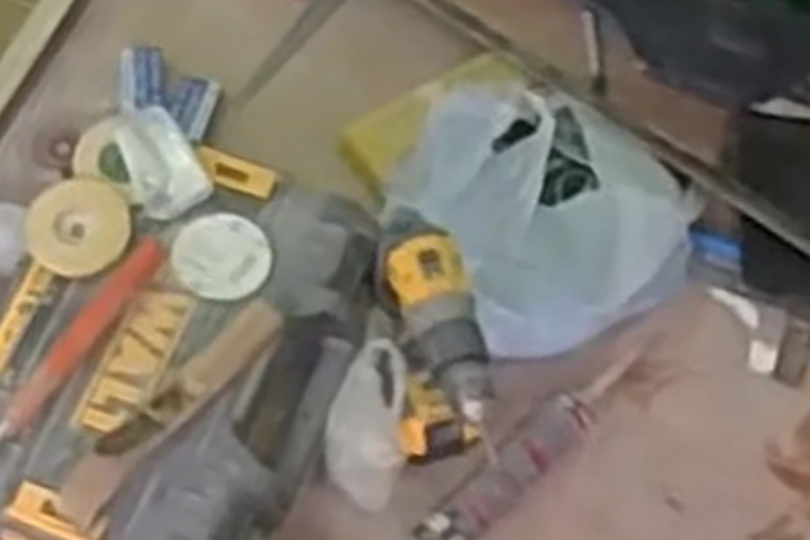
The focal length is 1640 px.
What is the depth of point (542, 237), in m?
1.599
